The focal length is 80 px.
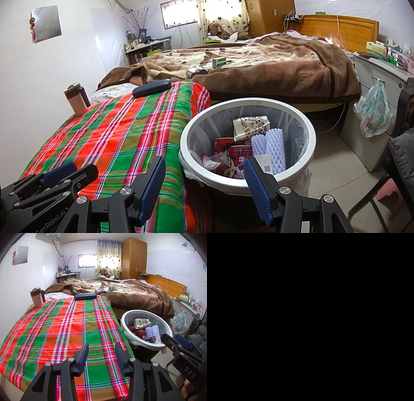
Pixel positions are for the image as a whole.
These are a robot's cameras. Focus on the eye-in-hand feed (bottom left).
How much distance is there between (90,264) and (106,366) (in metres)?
2.930

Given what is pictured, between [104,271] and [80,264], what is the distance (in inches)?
35.75

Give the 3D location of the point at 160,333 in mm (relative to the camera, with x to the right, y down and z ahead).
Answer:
(295, 49, 328)

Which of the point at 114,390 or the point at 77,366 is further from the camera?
the point at 114,390

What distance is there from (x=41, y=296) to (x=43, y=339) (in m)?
0.391

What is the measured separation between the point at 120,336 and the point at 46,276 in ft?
7.222

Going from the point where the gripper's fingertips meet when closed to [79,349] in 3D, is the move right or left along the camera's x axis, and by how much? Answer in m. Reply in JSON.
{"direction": "left", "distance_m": 0.060}

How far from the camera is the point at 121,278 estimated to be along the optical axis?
2313 mm

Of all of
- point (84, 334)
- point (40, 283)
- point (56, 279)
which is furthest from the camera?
point (56, 279)

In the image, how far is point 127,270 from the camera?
5.942 ft

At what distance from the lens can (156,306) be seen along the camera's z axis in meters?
0.733

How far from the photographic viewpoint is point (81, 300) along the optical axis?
1.534 ft

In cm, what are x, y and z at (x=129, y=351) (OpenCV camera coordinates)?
(7.1, 7.3, 19.4)

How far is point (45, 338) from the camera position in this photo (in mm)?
213

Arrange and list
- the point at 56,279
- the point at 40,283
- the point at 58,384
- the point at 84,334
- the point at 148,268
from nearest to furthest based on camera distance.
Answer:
the point at 58,384
the point at 84,334
the point at 40,283
the point at 148,268
the point at 56,279

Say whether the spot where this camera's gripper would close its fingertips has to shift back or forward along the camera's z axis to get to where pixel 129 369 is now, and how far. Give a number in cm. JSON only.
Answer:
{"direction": "back", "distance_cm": 6.6}

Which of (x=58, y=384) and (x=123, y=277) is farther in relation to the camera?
(x=123, y=277)

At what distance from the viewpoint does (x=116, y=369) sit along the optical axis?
0.152 m

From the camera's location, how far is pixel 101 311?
0.346 meters

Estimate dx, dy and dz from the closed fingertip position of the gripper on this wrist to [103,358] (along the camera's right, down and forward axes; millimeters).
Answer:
(3, 47, 46)

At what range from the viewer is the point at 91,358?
174mm

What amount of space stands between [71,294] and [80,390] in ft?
2.809

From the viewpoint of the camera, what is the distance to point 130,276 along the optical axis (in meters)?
1.785

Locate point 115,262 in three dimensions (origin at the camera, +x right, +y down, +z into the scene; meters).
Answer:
(0.445, -2.087, 2.096)

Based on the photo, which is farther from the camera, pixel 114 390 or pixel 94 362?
pixel 94 362

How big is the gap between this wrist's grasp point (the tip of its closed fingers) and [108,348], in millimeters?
76

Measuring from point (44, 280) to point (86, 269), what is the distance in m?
1.489
